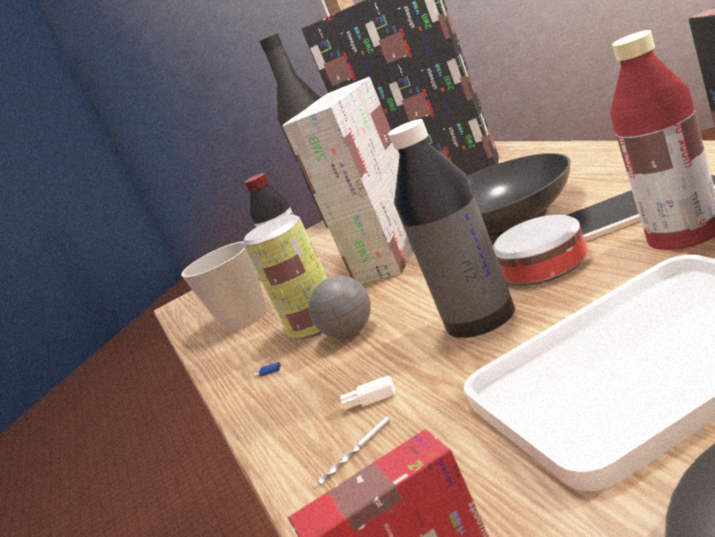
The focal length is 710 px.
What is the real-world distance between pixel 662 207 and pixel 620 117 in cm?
8.4

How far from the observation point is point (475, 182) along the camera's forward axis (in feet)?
2.995

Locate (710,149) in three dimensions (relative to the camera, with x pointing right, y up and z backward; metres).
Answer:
(0.391, 0.131, -0.782)

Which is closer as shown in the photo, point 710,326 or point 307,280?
point 710,326

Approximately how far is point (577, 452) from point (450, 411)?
0.118 metres

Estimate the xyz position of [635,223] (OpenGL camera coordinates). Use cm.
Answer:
(27.1, 4.4, -68.8)

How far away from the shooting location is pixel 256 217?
3.167 feet

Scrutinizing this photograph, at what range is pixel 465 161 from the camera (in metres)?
1.063

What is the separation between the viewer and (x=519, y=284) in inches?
26.11

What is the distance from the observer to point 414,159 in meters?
0.576

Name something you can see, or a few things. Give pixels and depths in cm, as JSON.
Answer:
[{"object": "can", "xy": [287, 270], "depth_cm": 72.8}, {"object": "plug", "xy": [268, 370], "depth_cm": 71.2}, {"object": "bottle", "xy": [661, 148], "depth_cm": 57.4}]

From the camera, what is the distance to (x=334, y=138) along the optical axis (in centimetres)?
76.8

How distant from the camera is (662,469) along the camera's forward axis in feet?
1.278

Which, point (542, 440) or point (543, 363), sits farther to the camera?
point (543, 363)

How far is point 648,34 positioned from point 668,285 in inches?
7.84

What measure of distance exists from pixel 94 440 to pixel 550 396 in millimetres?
2451

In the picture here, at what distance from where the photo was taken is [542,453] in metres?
0.420

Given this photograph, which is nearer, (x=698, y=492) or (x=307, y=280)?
(x=698, y=492)
